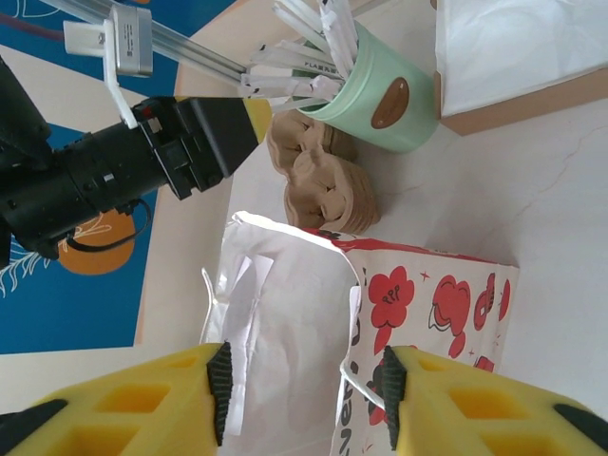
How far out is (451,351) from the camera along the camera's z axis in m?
0.265

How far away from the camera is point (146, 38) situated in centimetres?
25.7

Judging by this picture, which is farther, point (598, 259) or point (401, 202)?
point (401, 202)

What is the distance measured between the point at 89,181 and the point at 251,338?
0.174m

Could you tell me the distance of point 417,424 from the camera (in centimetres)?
6.8

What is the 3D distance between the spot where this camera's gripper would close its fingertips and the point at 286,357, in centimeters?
26.0

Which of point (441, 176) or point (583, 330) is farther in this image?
point (441, 176)

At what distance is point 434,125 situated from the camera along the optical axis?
44.9 centimetres

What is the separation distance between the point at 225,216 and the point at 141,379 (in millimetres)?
794

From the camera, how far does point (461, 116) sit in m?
0.383

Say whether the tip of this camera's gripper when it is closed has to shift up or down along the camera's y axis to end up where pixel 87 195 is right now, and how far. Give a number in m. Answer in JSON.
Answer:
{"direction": "up", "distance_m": 0.057}

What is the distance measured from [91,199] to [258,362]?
0.186 m

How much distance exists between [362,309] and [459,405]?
0.375 feet

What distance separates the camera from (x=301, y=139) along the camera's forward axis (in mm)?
553

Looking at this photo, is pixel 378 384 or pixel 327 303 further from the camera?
pixel 327 303

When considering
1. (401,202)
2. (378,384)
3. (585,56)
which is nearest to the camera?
(378,384)

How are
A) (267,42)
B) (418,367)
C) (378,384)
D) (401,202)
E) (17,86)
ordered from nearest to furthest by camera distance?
(418,367) < (378,384) < (17,86) < (401,202) < (267,42)

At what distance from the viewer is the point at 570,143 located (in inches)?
13.53

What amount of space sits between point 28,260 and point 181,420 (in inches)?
29.54

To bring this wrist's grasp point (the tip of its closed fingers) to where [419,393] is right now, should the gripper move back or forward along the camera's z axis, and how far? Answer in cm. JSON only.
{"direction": "back", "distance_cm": 2.7}

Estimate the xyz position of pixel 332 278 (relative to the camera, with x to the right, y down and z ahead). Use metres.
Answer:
(0.028, 0.047, 0.344)

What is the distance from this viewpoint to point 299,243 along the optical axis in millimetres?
307

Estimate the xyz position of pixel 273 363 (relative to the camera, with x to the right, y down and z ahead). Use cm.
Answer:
(-2.6, 12.0, 33.1)

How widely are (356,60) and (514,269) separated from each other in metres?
0.249

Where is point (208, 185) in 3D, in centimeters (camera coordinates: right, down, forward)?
(-6.9, -3.1, 27.4)

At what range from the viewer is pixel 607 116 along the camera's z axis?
0.326 m

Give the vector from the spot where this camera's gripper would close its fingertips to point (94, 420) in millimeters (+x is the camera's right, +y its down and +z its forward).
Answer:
(-34, -3, -36)
